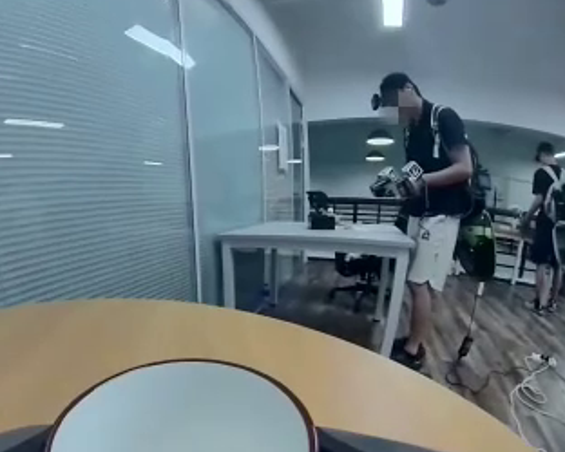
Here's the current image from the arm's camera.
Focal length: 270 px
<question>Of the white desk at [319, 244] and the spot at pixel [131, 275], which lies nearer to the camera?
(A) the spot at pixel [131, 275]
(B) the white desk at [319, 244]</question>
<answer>(A)</answer>
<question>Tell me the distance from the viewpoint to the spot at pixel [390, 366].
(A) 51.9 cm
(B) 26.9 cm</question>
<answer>(B)</answer>
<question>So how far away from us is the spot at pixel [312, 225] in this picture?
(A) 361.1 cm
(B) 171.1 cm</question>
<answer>(B)</answer>
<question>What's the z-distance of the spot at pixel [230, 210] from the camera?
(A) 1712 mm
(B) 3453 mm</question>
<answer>(A)</answer>
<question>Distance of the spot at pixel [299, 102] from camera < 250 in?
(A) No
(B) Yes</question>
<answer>(B)</answer>
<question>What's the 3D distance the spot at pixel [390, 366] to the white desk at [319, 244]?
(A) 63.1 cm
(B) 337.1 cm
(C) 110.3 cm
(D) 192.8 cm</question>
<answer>(C)</answer>
